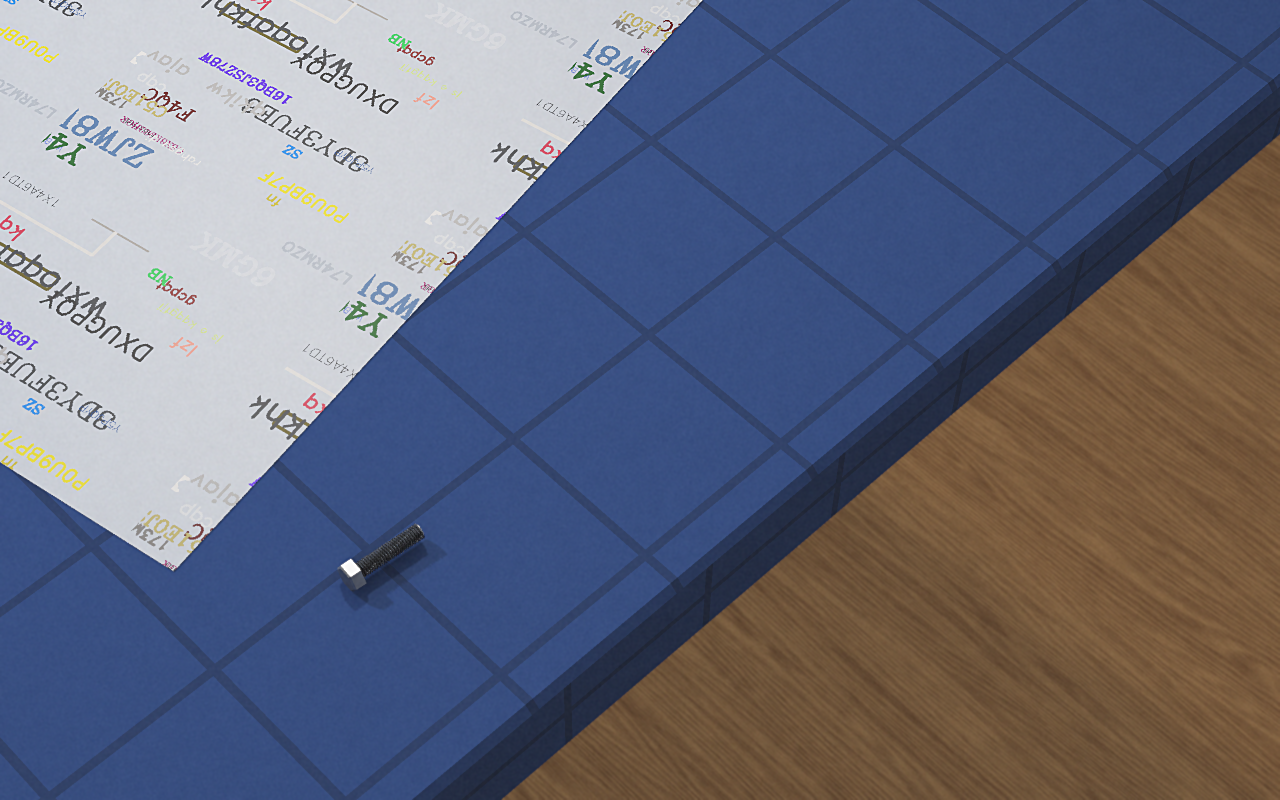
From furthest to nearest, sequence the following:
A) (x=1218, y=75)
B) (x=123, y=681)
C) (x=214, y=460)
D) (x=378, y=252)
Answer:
(x=1218, y=75)
(x=378, y=252)
(x=214, y=460)
(x=123, y=681)

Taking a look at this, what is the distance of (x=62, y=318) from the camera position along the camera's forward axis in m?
0.56

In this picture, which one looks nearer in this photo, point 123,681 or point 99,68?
point 123,681

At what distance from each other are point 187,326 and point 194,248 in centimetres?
2.4

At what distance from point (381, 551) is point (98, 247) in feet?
0.38

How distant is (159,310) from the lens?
0.56 m

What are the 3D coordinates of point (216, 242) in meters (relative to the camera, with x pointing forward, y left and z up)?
(0.569, 0.102, 0.038)

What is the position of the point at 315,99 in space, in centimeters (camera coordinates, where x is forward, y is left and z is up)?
(59.6, 8.2, 7.6)

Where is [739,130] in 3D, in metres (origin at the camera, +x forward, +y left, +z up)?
(0.592, -0.025, 0.068)

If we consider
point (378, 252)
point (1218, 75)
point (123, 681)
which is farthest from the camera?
point (1218, 75)

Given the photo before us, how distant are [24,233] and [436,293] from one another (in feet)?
0.33

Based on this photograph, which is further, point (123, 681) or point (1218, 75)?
point (1218, 75)

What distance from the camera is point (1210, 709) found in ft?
4.85

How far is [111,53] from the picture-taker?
23.81 inches

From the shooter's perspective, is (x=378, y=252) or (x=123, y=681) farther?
(x=378, y=252)

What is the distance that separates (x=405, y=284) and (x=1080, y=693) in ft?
3.29

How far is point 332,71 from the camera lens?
602 millimetres

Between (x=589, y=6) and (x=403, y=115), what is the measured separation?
61 millimetres

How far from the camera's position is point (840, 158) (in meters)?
0.59

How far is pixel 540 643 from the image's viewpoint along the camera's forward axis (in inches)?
19.91

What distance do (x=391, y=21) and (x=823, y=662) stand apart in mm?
940

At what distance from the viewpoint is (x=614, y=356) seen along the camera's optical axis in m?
0.55

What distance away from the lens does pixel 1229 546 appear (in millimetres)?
1550
